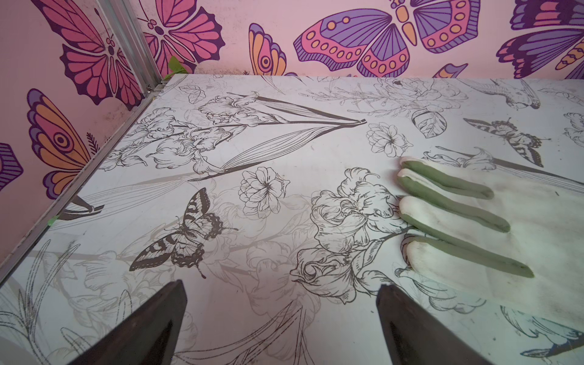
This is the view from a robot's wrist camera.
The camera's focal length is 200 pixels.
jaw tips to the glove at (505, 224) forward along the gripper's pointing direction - 7.9 cm
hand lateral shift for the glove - 19.4 cm to the right
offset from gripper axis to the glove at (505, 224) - 19.4 cm to the right and 2.5 cm down
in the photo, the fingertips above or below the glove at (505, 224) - below
